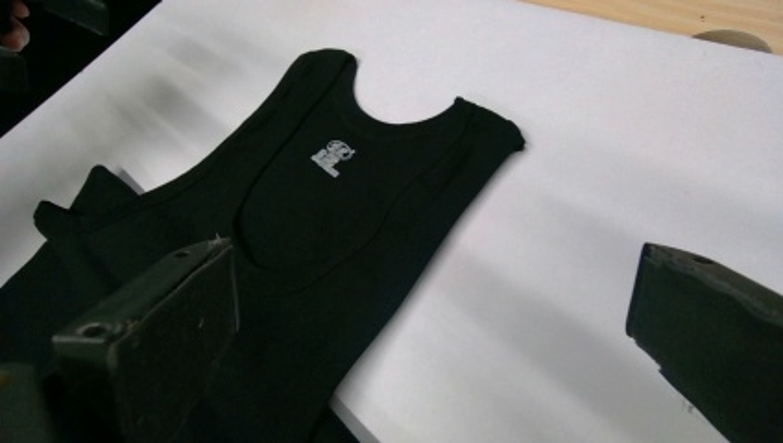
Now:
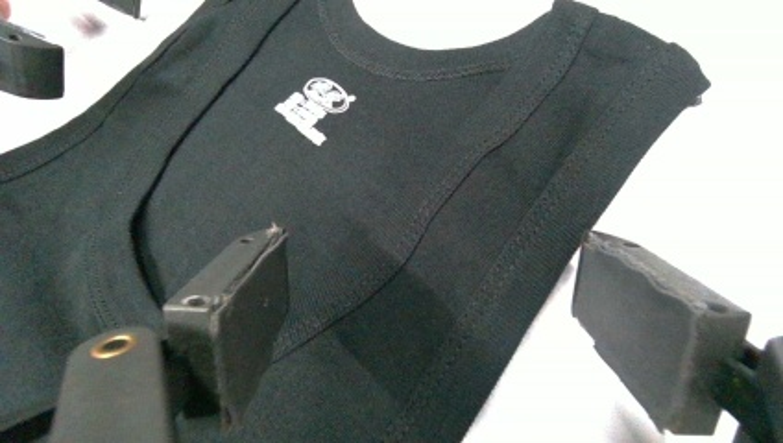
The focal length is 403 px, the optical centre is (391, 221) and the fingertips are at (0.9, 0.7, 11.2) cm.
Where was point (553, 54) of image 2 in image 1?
[454, 126]
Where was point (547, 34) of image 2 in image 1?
[452, 116]
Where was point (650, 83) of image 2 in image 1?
[497, 140]
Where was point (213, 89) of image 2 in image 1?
[275, 147]
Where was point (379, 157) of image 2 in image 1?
[366, 182]
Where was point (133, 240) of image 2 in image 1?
[235, 231]
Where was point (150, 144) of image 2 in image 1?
[240, 180]
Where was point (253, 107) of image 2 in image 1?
[299, 157]
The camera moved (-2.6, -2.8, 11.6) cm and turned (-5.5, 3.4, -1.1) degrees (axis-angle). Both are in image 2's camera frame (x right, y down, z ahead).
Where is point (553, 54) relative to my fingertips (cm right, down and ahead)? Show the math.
Same point in image 1: (454, 126)
Lens distortion: small
Without the rotation = (454, 126) rotated by (5.5, -3.4, 1.1) degrees = (433, 86)
Disparity in x = 433 - 553 = -120 px
Pixels from centre = 433 - 391 = 42 px
Depth = (focal length * move right - pixels from centre * move ahead) / disparity = (403 * (-2.6) - 42 * 11.6) / (-120) = (-1047.8 - 487.2) / (-120) = -1535 / (-120) = 12.8 cm
Right of the camera = (x - centre x) * depth / focal length = (553 - 391) * 12.8 / 403 = 5.1 cm
Down from the camera = (y - centre y) * depth / focal length = (54 - 221) * 12.8 / 403 = -5.3 cm
From the fingertips = (right, down, depth) - fingertips = (5.1, -5.3, 12.8) - (0.9, 0.7, 11.2) = (4.2, -6.0, 1.6) cm
Between the fingers? no
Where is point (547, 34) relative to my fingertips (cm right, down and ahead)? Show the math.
Same point in image 1: (452, 116)
Lens distortion: small
Without the rotation = (452, 116) rotated by (5.5, -3.4, 1.1) degrees = (432, 75)
Disparity in x = 432 - 547 = -115 px
Pixels from centre = 432 - 391 = 41 px
Depth = (focal length * move right - pixels from centre * move ahead) / disparity = (403 * (-2.6) - 41 * 11.6) / (-115) = (-1047.8 - 475.6) / (-115) = -1523.4 / (-115) = 13.2 cm
Right of the camera = (x - centre x) * depth / focal length = (547 - 391) * 13.2 / 403 = 5.1 cm
Down from the camera = (y - centre y) * depth / focal length = (34 - 221) * 13.2 / 403 = -6.1 cm
From the fingertips = (right, down, depth) - fingertips = (5.1, -6.1, 13.2) - (0.9, 0.7, 11.2) = (4.2, -6.8, 2.0) cm
Between the fingers? no
